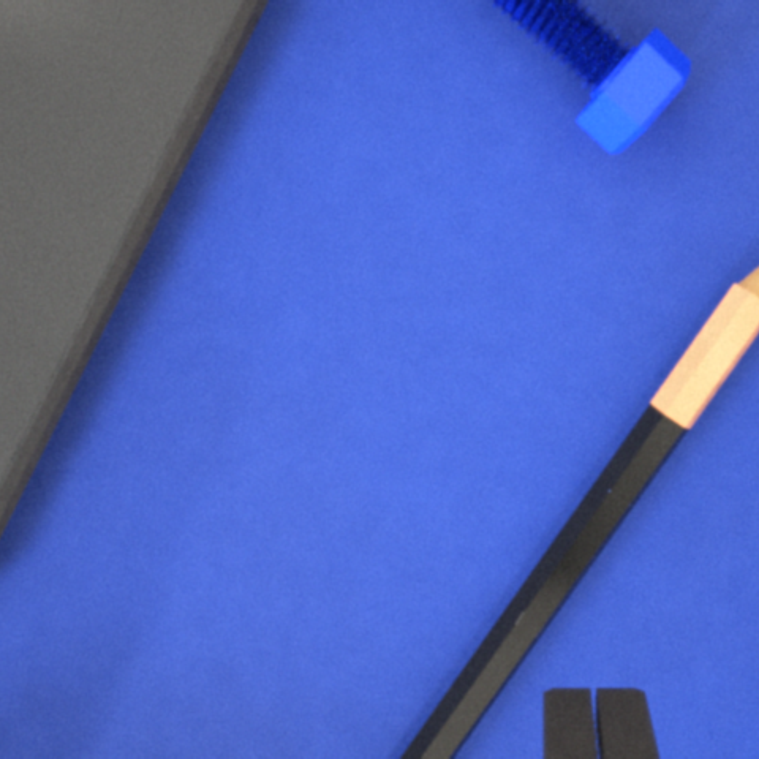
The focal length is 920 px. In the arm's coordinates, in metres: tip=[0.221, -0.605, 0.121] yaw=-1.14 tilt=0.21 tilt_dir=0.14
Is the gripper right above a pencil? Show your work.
Pencil: at (603, 509)
Going straight down, the gripper lands at: (569, 612)
Gap right in the picture ≈ 0.005 m
Gap up in the picture ≈ 0.022 m
Picture right, in the arm's axes = (cos(yaw), sin(yaw)) = (cos(-1.14), sin(-1.14)) = (0.418, -0.909)
Picture up, in the arm's axes = (-sin(yaw), cos(yaw)) = (0.909, 0.418)
Move = gap right × picture right + gap up × picture up = 0.005 × (0.418, -0.909) + 0.022 × (0.909, 0.418) = (0.022, 0.005) m
Target = tip + move = (0.221, -0.605) + (0.022, 0.005) = (0.243, -0.600) m
Length of the move = √(0.022² + 0.005²) = 0.023 m
Lined up (within 0.02 m)? 0.023 ≥ 0.02, so no
